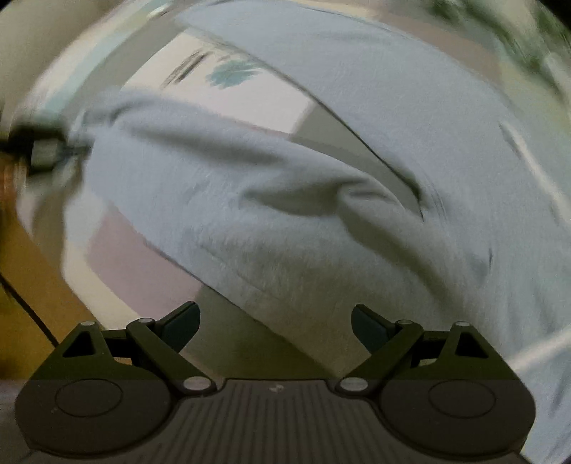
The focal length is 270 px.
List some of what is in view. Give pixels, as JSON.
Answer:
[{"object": "wooden floor", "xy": [21, 268]}, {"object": "white drawstring", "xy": [527, 160]}]

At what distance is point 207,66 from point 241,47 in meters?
0.059

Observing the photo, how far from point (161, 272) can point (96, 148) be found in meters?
0.231

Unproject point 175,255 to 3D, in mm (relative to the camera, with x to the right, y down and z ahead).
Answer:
(-91, 9, 222)

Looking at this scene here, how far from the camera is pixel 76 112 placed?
1.144 ft

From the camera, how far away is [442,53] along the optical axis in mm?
249

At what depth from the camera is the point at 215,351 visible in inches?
7.64

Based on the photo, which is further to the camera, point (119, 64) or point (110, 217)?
point (119, 64)

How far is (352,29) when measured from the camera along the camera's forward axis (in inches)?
11.24

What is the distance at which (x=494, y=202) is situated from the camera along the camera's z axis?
18.4cm

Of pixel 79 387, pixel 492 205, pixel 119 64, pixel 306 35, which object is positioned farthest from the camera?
pixel 119 64

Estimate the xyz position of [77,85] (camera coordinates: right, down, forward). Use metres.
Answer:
(-0.469, -0.371, 0.396)

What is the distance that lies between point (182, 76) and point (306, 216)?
0.290 metres

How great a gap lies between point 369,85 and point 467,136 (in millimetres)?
123

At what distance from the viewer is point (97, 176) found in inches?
10.78

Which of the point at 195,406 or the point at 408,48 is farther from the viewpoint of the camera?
the point at 408,48

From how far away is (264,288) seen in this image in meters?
0.202

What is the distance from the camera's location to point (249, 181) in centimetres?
22.9
